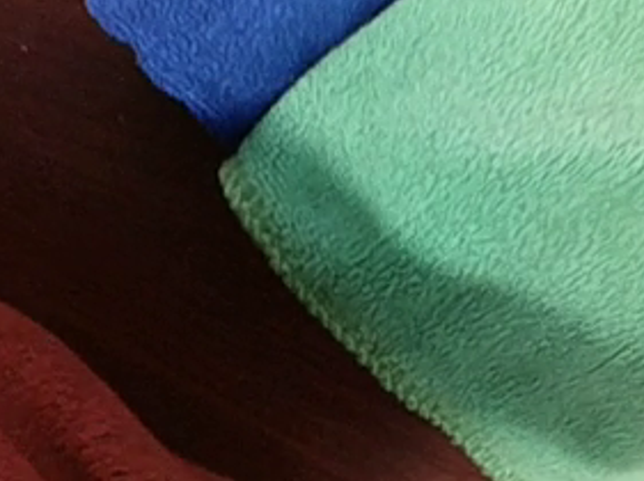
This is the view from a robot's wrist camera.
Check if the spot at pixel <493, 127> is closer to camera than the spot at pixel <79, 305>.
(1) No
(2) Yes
2

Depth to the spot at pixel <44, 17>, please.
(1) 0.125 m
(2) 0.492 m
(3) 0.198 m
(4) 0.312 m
3

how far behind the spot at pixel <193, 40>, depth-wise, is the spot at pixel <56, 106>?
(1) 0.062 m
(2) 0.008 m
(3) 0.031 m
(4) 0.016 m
1

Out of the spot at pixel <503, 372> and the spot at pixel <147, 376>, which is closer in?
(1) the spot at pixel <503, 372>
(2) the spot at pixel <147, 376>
1

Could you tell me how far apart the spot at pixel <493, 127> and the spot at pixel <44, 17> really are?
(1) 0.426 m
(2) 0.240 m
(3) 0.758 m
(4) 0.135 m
4

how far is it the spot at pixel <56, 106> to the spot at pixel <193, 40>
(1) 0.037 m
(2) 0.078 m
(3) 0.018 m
2

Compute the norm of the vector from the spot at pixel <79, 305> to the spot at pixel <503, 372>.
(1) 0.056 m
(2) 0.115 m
2

